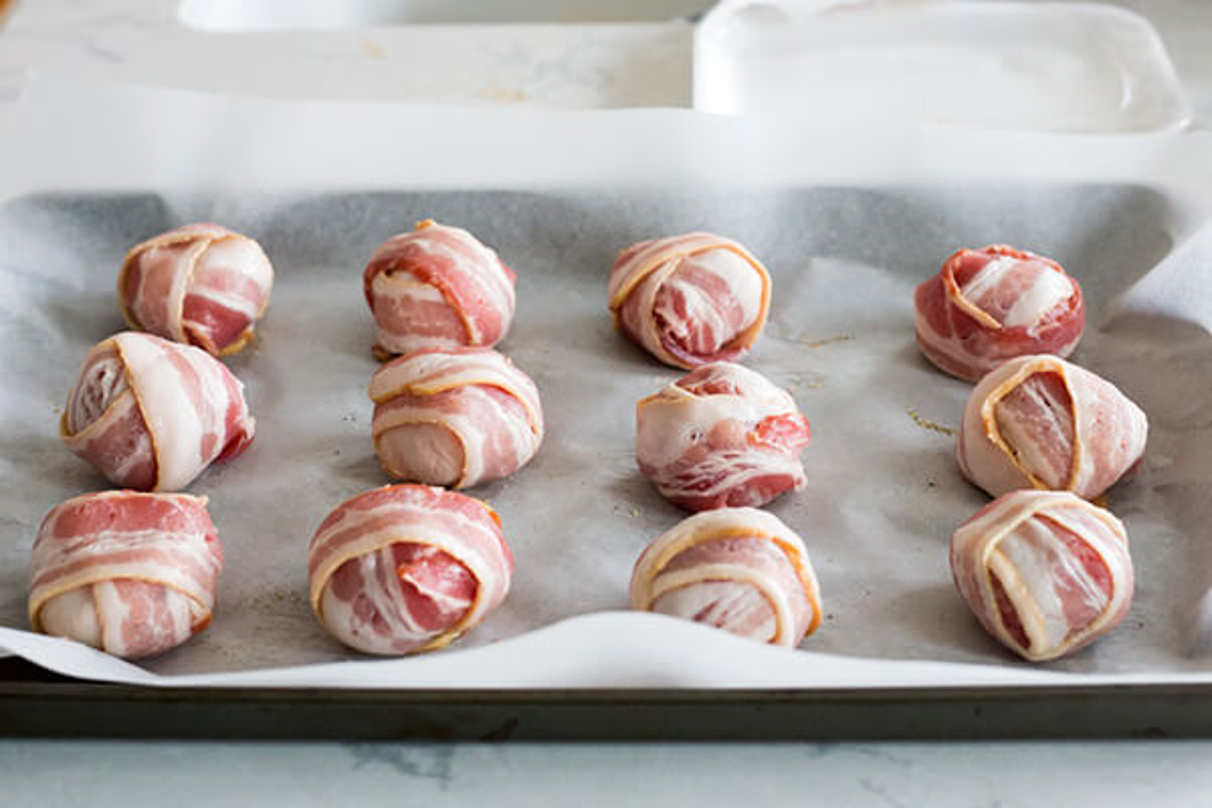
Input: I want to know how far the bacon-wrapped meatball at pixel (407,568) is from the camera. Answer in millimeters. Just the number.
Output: 609
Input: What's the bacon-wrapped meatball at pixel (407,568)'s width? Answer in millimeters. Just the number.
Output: 60
